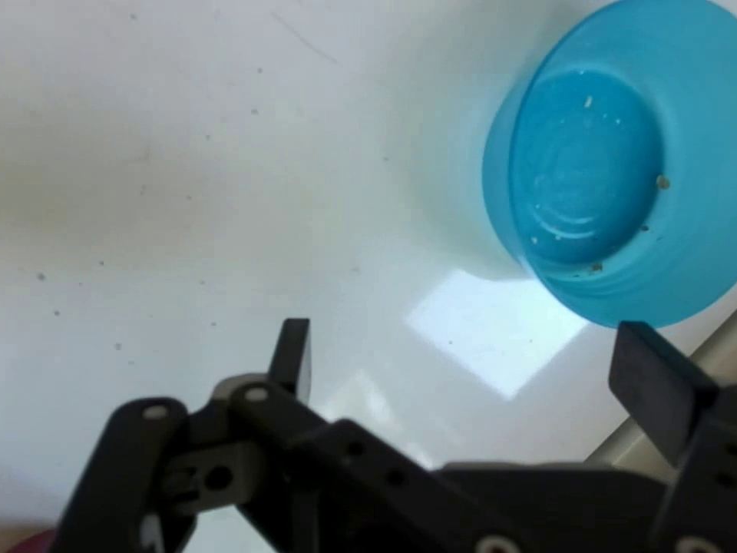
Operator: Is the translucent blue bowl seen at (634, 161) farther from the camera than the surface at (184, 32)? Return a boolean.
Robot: True
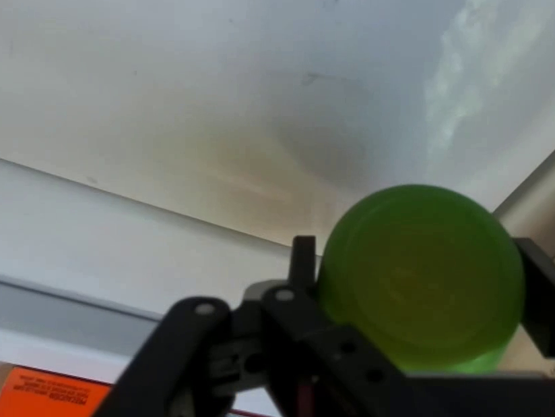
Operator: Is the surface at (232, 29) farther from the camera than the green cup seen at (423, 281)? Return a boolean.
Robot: True
